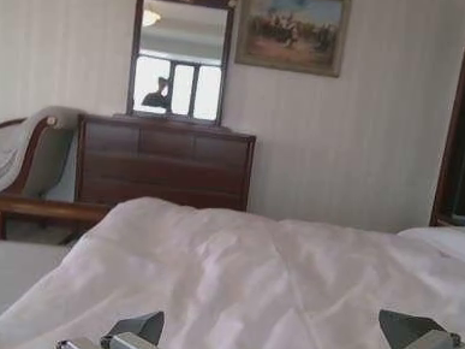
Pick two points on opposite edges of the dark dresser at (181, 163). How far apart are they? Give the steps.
Real size ≈ 111.6 cm
Edges: (79, 158), (250, 167)
Size in pixels = √((250 - 79)² + (167 - 158)²) = 171 px
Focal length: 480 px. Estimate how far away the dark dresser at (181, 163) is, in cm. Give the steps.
Depth = focal length · real size / size in pixels = 480 · 111.6 / 171 = 313.3 cm
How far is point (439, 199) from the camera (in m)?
3.693
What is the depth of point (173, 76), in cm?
343.2
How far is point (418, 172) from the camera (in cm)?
376.2
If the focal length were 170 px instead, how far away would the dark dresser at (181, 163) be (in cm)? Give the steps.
Depth = focal length · real size / size in pixels = 170 · 111.6 / 171 = 110.9 cm
